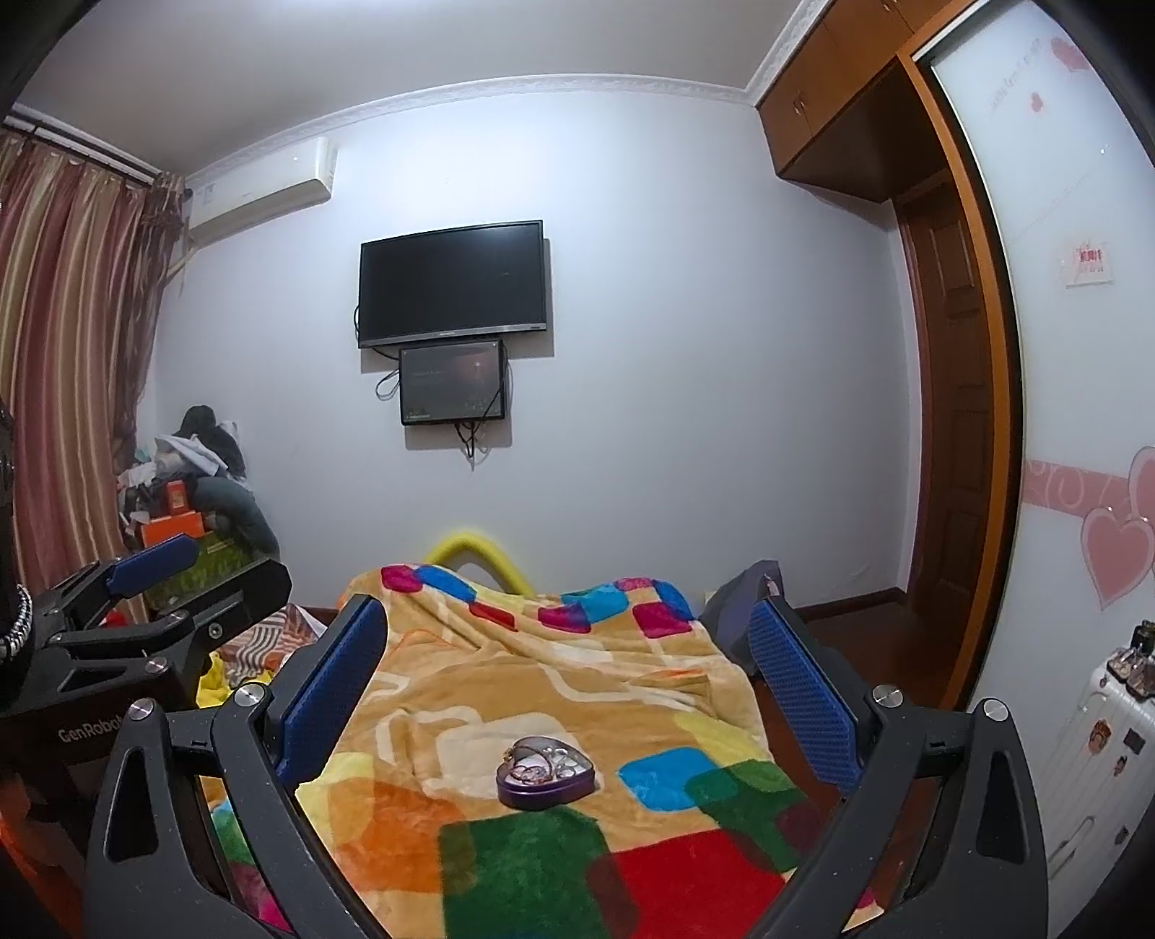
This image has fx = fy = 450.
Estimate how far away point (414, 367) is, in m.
1.54
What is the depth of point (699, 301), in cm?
159.3
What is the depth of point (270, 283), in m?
1.54
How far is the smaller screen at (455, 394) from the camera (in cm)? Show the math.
Real size ≈ 30.2 cm
Edges: (450, 342), (458, 424)
Size in the image = sqrt((458 - 450)^2 + (424 - 342)^2) = 82 px
Distance from the camera = focal length * real size / size in the image = 450 * 30.2 / 82 = 165.7 cm
